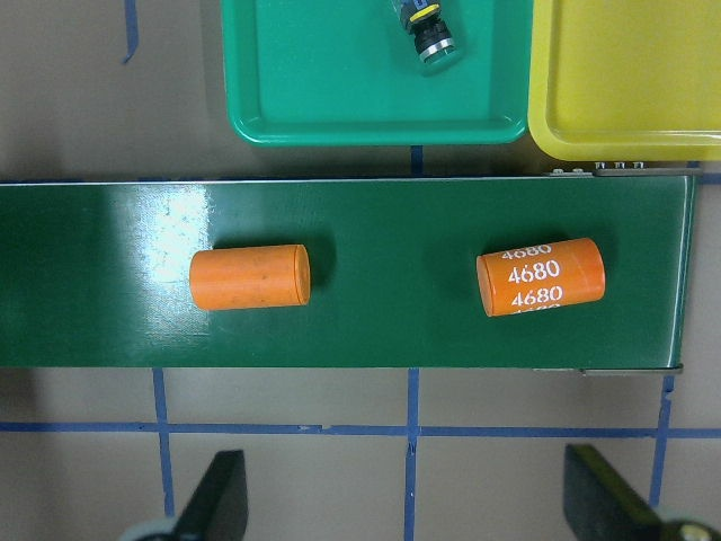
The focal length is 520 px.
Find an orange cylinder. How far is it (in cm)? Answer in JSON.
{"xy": [554, 275], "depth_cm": 37.6}
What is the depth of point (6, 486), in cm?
53.9
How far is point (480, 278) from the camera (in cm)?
39.3
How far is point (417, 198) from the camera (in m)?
0.397
